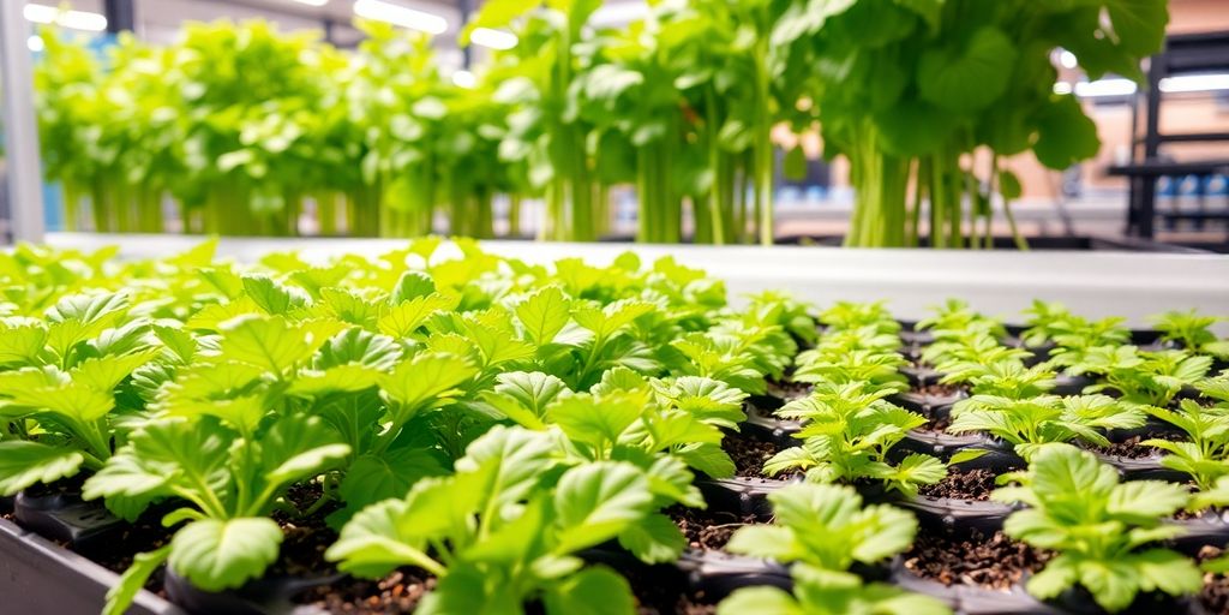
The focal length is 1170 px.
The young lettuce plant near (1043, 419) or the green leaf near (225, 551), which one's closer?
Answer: Between the green leaf near (225, 551) and the young lettuce plant near (1043, 419), the lens is nearest to the green leaf.
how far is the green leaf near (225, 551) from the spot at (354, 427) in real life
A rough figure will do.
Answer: Measured point to point, the spot at (354, 427) and the green leaf near (225, 551) are 11cm apart.
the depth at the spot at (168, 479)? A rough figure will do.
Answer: From the lens, the spot at (168, 479) is about 45cm away.
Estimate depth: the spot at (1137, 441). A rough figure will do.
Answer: The image puts the spot at (1137, 441) at a depth of 66cm.
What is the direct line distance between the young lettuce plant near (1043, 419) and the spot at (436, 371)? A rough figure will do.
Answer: The real-world distance between the young lettuce plant near (1043, 419) and the spot at (436, 371) is approximately 30cm.
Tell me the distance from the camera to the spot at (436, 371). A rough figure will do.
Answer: Relative to the camera, the spot at (436, 371) sits at a depth of 48cm.
